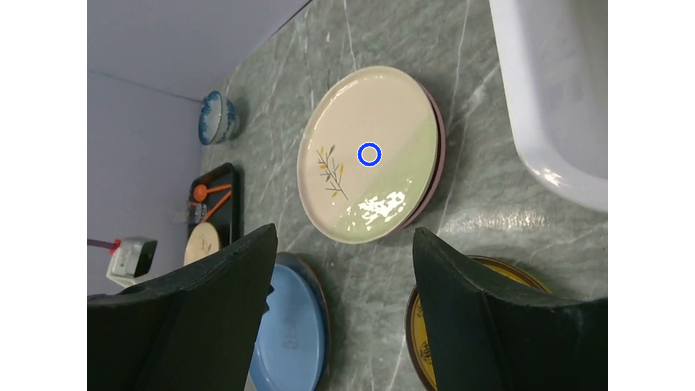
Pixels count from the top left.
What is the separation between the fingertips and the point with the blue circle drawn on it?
0.233 meters

